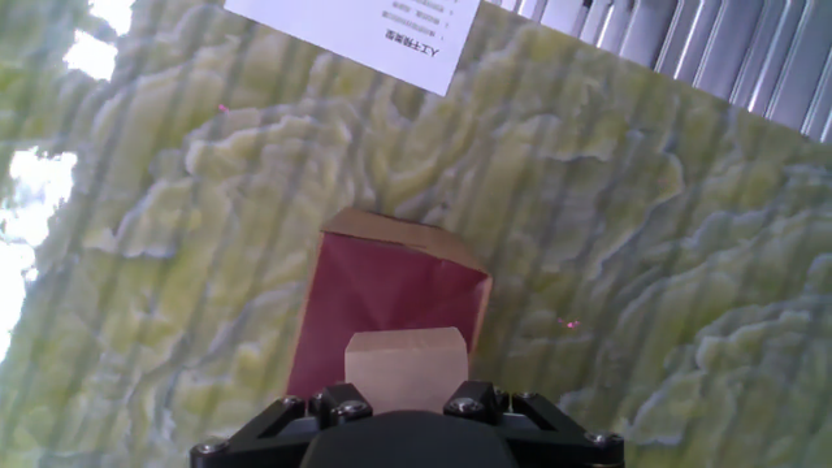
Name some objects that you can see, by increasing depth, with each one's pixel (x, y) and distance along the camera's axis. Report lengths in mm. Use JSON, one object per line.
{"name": "red cardboard box", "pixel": [371, 272], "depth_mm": 316}
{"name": "white paper sheet", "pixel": [420, 43], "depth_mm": 525}

